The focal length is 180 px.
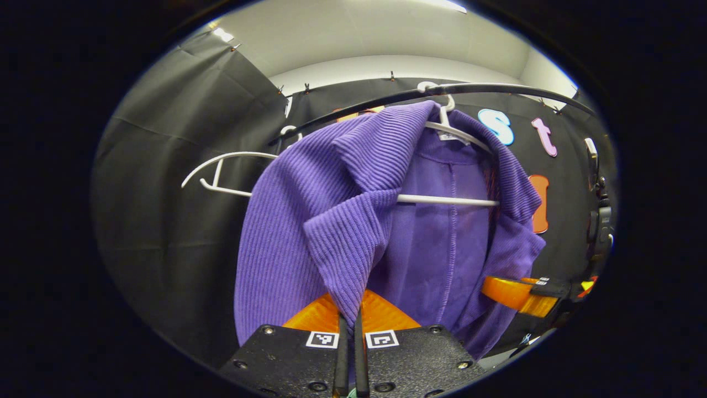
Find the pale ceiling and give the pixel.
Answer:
(376,38)

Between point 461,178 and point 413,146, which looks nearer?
point 413,146

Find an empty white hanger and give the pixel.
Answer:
(216, 176)

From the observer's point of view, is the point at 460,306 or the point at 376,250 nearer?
the point at 376,250

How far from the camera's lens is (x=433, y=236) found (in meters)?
0.174

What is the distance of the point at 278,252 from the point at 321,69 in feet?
6.117

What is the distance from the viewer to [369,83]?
79.9 centimetres

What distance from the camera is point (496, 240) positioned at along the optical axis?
0.534 ft

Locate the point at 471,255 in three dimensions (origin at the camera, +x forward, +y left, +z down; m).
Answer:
(0.171, -0.146, 0.075)

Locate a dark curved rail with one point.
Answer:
(497, 89)

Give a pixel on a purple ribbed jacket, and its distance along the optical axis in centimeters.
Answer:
(310, 210), 11.7 centimeters

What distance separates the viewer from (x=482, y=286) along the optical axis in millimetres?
153

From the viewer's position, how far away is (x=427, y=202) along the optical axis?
158 mm

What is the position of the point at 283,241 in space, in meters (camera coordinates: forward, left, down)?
(0.120, 0.051, 0.034)

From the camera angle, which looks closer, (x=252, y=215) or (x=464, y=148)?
(x=252, y=215)

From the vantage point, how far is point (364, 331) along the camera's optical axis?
7.0 centimetres

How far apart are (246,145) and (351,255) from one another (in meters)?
0.760

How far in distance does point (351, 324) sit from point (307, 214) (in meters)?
0.087

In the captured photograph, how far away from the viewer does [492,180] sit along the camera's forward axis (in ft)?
0.582

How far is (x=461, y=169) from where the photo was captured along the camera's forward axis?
18.4 cm
